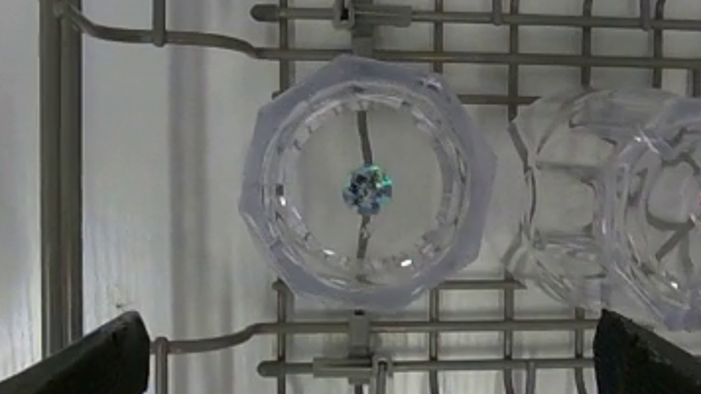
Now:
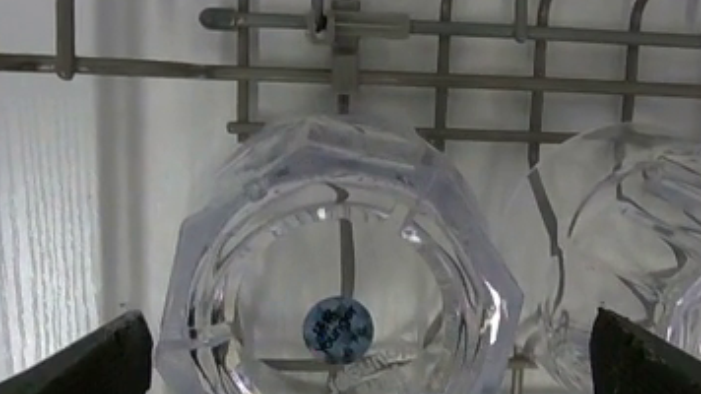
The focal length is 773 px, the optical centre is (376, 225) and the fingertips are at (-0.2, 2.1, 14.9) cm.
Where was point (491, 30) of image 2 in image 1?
[474, 17]
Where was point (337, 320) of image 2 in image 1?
[366, 182]
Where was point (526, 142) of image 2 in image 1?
[506, 104]
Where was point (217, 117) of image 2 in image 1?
[264, 89]
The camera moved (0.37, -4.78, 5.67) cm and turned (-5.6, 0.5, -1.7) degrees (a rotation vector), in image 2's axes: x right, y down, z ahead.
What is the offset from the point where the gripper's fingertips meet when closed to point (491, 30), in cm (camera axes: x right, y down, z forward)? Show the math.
Match in image 1: (474, 17)
Lens distortion: small
Without the rotation = (474, 17) rotated by (5.6, -0.5, 1.7) degrees = (478, -63)
Disparity in y = -63 − 30 = -93 px
Pixels from centre = -63 − 225 = -288 px
Depth = (focal length × move down − pixels from centre × move ahead) ÷ disparity = (773 × (-4.78) − (-288) × 5.67) ÷ (-93) = (-3694.94 − (-1632.96)) ÷ (-93) = -2061.98 ÷ (-93) = 22.2 cm
Right of the camera = (x − centre x) × depth ÷ focal length = (491 − 376) × 22.2 ÷ 773 = 3.3 cm
Down from the camera = (y − centre y) × depth ÷ focal length = (30 − 225) × 22.2 ÷ 773 = -5.6 cm
Offset = (right, down, depth) − fingertips = (3.3, -5.6, 22.2) − (-0.2, 2.1, 14.9) = (3.5, -7.7, 7.3) cm
Between the fingers? no
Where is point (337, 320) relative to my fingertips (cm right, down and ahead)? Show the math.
Match in image 1: (366, 182)
Lens distortion: small
Without the rotation = (366, 182) rotated by (5.6, -0.5, 1.7) degrees = (362, 105)
Disparity in y = 105 − 320 = -215 px
Pixels from centre = 105 − 225 = -120 px
Depth = (focal length × move down − pixels from centre × move ahead) ÷ disparity = (773 × (-4.78) − (-120) × 5.67) ÷ (-215) = (-3694.94 − (-680.4)) ÷ (-215) = -3014.54 ÷ (-215) = 14.0 cm
Right of the camera = (x − centre x) × depth ÷ focal length = (337 − 376) × 14.0 ÷ 773 = -0.7 cm
Down from the camera = (y − centre y) × depth ÷ focal length = (320 − 225) × 14.0 ÷ 773 = 1.7 cm
Offset = (right, down, depth) − fingertips = (-0.7, 1.7, 14.0) − (-0.2, 2.1, 14.9) = (-0.5, -0.4, -0.9) cm
Between the fingers? yes
